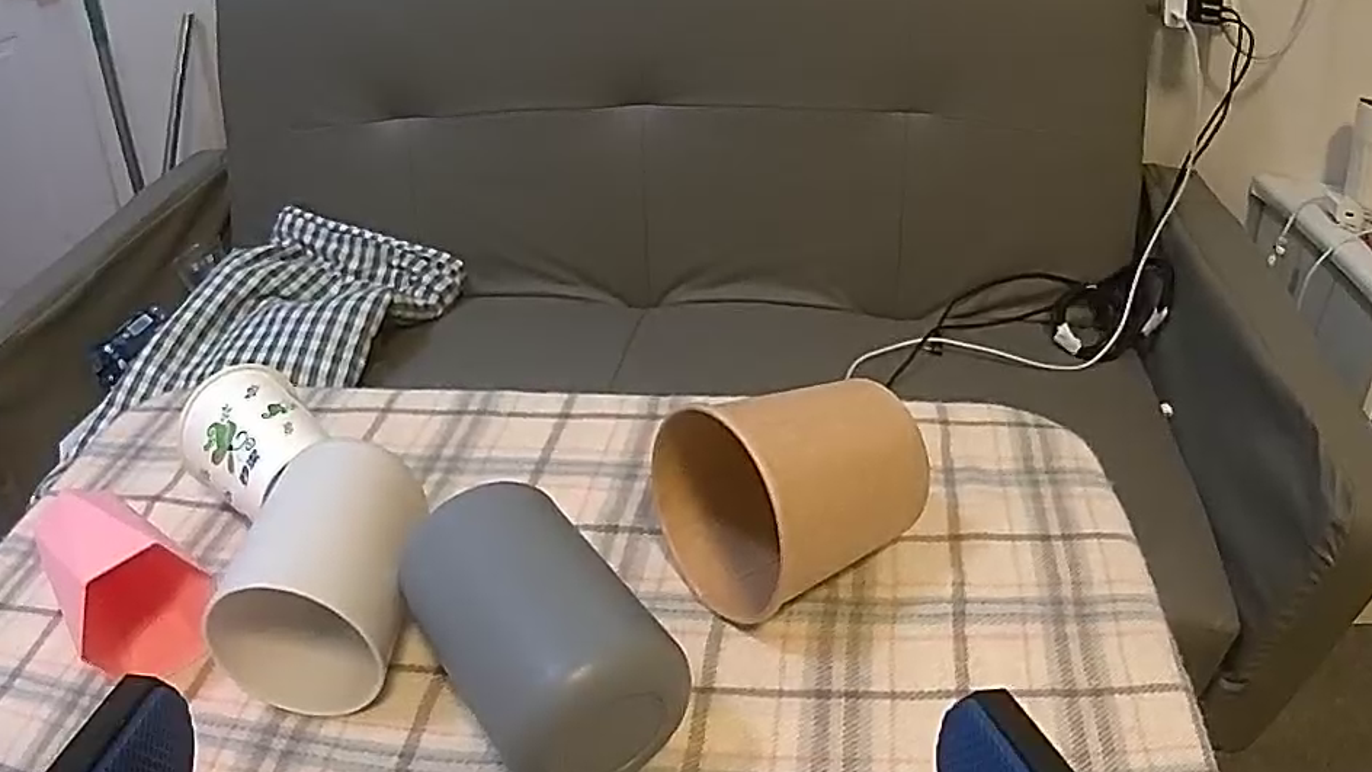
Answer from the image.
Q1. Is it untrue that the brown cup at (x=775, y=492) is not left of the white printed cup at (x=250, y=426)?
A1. no

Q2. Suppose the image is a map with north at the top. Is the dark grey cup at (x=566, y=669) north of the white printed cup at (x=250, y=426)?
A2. no

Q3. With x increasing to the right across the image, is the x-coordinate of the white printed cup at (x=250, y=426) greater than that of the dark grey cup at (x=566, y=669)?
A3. no

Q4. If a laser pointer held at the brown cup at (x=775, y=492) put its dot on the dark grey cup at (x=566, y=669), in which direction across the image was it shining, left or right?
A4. left

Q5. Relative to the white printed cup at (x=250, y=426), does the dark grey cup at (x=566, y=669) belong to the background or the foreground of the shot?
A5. the foreground

